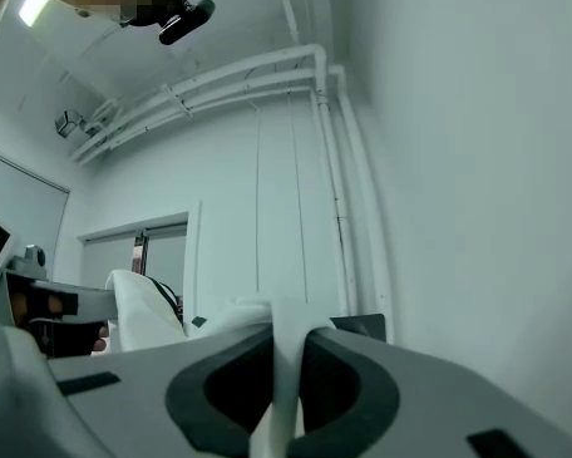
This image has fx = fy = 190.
Determine whether the spot at x=306, y=175 is located at a distance greater than 2 feet from the camera. Answer yes or no.
yes

If I'm looking through this camera, how far away is the spot at x=192, y=244? A rough figure will do.
4 feet

Is the camera closer to the spot at x=158, y=142 than to the spot at x=326, y=118? Answer yes or no.
no

At what distance from the camera does the spot at x=425, y=229 appear? A rough figure will do.
3 feet

How far is the spot at x=290, y=70 from where the picture was taken? A rough figure will do.
4 feet

the depth at the spot at x=242, y=156? A rough figure will do.
5 feet

